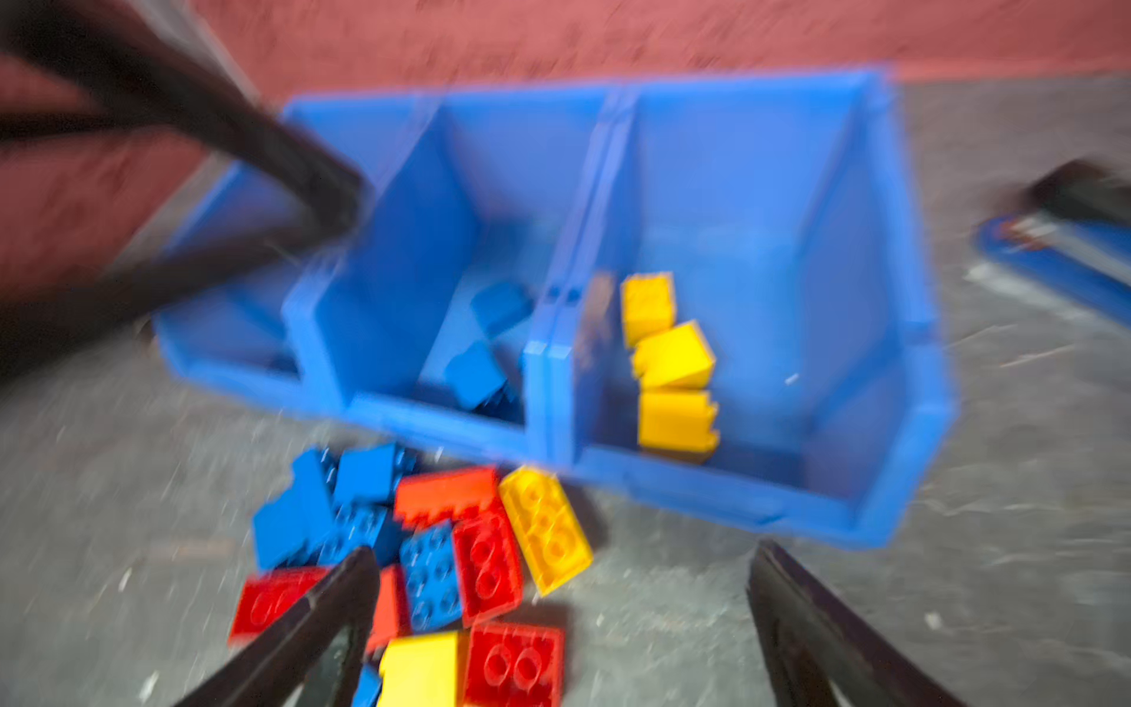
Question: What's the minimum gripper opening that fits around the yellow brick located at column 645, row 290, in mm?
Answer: It's about 35 mm across.

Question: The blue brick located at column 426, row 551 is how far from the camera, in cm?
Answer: I'd estimate 24.0 cm.

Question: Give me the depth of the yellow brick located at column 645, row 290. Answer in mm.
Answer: I'd estimate 273 mm.

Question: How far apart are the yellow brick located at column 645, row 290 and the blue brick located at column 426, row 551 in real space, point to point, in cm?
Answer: I get 20.9 cm.

